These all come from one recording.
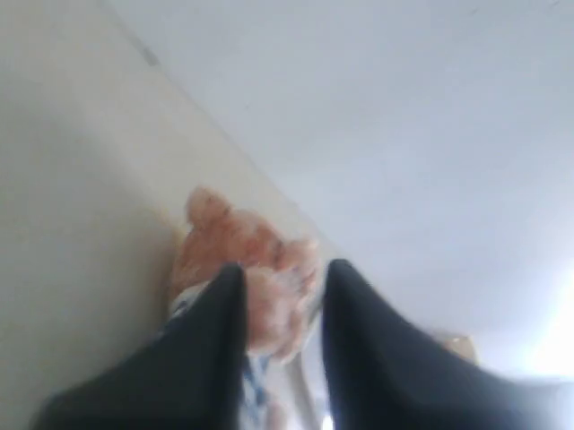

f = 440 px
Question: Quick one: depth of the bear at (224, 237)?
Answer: 28.7 cm

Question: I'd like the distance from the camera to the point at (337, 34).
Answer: 40.3 cm

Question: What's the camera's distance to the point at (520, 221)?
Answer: 74.5 cm

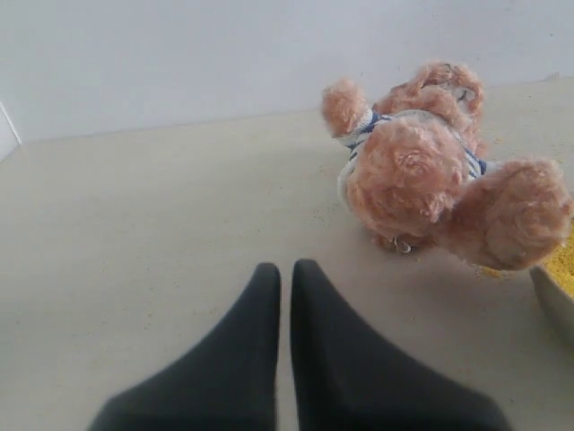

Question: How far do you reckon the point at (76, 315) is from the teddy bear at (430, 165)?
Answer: 31.5 cm

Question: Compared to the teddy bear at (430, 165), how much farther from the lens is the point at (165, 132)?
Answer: 43.5 cm

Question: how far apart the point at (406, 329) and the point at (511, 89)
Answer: 44.4 cm

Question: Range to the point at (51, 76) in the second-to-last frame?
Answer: 30.8 cm

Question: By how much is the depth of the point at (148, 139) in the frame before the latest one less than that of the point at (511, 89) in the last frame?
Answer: 22.8 cm

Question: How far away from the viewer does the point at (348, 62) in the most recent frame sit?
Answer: 63.2 cm

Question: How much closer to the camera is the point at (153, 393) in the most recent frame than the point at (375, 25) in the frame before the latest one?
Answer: 33.7 cm

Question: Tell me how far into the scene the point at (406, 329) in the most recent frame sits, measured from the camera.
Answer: 32.3 cm

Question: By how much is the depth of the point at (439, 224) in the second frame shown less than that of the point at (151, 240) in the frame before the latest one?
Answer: 8.9 cm

